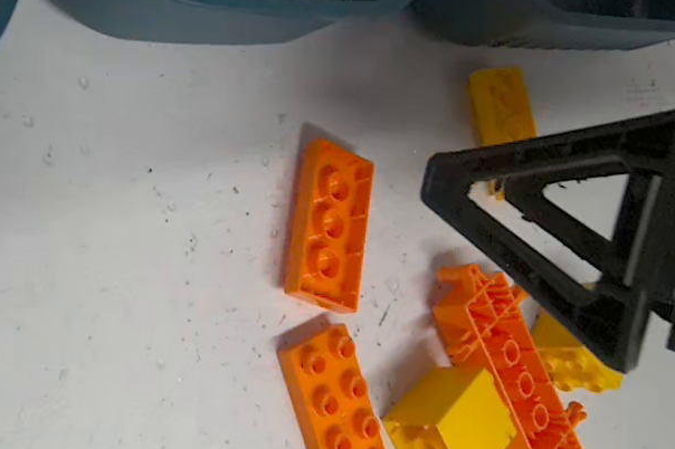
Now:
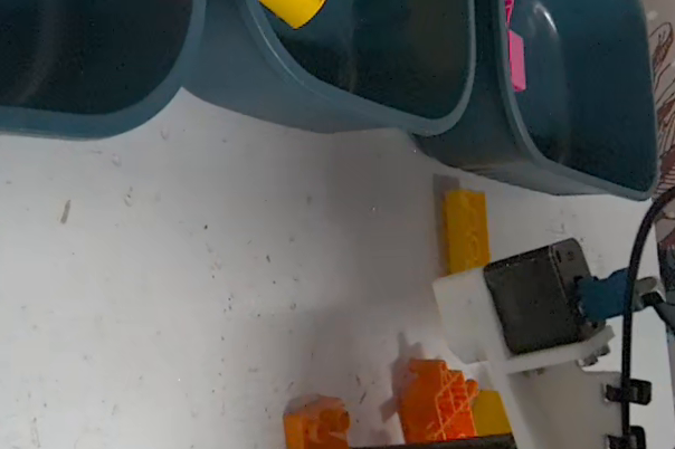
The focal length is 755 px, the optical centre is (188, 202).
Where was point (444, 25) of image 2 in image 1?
out of view
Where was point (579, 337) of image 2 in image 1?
moved
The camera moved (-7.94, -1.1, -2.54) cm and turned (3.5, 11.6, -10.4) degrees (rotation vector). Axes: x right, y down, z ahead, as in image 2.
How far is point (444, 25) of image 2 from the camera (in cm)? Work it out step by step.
Same point in image 1: out of view, so can't triangulate
Depth by eye ≈ 35.2 cm
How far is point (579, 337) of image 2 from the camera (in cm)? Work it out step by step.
Same point in image 1: it moved, so can't triangulate
Depth by eye ≈ 24.9 cm
